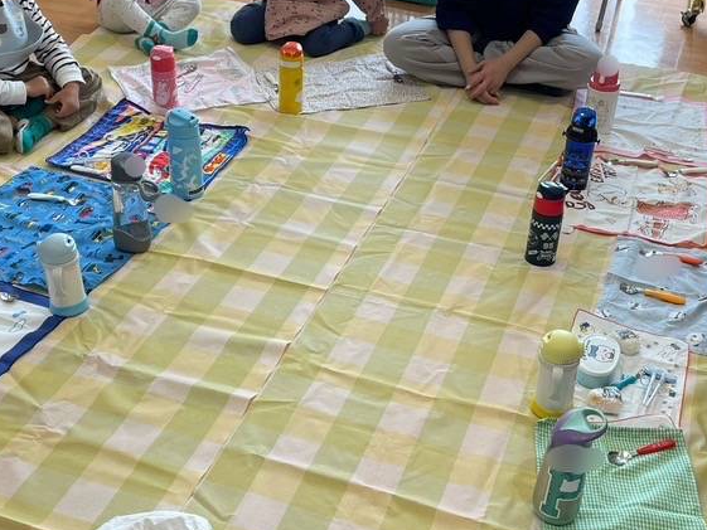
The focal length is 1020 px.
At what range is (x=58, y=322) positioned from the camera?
7.82 ft

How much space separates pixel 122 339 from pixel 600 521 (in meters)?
1.13

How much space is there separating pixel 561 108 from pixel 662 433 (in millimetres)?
1563

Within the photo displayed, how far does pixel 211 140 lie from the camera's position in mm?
3132

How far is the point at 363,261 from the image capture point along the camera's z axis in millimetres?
2635

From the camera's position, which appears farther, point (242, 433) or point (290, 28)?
point (290, 28)

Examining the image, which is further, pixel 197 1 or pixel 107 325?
pixel 197 1

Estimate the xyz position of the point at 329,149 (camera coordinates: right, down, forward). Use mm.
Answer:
(-74, -357, 3125)

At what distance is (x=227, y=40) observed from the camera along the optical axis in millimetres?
3815

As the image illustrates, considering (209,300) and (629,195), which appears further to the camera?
(629,195)

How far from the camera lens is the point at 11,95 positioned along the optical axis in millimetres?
3023

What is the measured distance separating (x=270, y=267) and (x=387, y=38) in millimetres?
1259

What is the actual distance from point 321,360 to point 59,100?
1.39 meters

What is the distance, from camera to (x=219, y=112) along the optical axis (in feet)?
10.8

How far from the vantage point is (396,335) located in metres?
2.39

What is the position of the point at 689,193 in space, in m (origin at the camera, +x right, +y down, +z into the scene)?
(0.98, -0.21, 2.96)

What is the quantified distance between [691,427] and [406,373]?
0.62 metres

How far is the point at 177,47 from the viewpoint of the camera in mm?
3725

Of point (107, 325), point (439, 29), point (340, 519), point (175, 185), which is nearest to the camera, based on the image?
point (340, 519)

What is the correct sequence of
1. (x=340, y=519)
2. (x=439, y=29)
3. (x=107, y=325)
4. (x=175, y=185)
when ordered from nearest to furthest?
(x=340, y=519), (x=107, y=325), (x=175, y=185), (x=439, y=29)

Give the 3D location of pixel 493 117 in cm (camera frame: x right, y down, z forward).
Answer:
(46, -49, 334)

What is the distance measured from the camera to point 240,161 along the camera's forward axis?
3.05 meters

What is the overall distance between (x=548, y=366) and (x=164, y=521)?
826 mm
